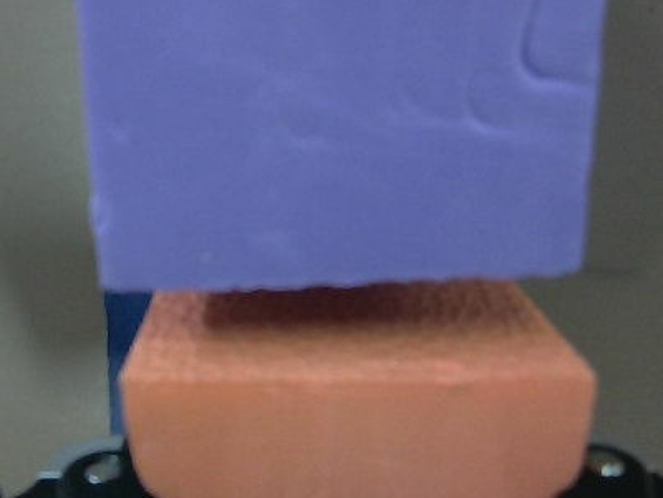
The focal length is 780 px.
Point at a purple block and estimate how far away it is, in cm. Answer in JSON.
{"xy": [340, 12], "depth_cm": 7.6}
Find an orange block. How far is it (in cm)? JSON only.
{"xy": [363, 447], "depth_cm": 9.6}
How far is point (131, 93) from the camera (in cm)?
7.7
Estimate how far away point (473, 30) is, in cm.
7.6
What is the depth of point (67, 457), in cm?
16.5
